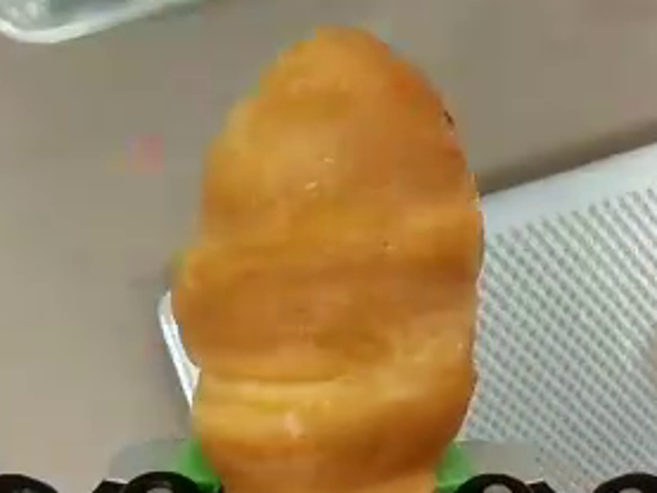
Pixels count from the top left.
Input: Which is nearer in depth, the spot at pixel <119, 257> or the spot at pixel <632, 451>? Reply in plain English.
Output: The spot at pixel <119, 257> is closer to the camera.
Input: Between the spot at pixel <632, 451> and the spot at pixel <328, 250>, how far is it? Reply in plain English.
Output: approx 17 inches
Input: What's the range from the camera to the spot at pixel <402, 333>? Reply in plain English.
Output: It's about 4 inches away.
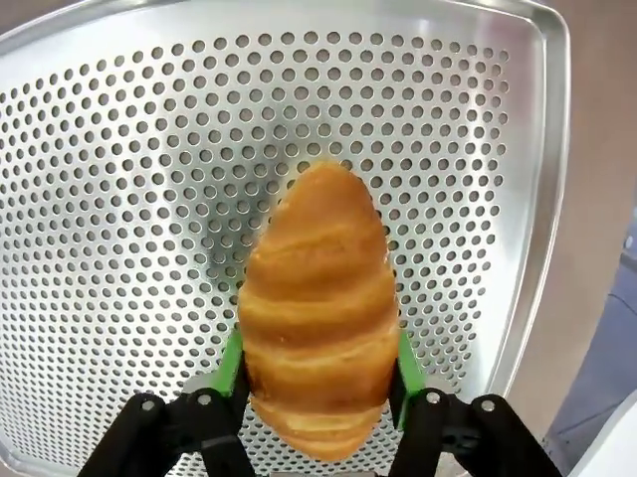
Input: Which is nearer in depth, the spot at pixel <324, 334> or the spot at pixel <500, 222>? Reply in plain English.
Output: The spot at pixel <324, 334> is closer to the camera.
Input: Between the spot at pixel <292, 460> and the spot at pixel <91, 167>, how far is it? Reply in plain English.
Output: approx 8 inches
Input: What's the range from the camera to the spot at pixel <292, 460>? Reply in plain English.
Output: It's about 8 inches away.
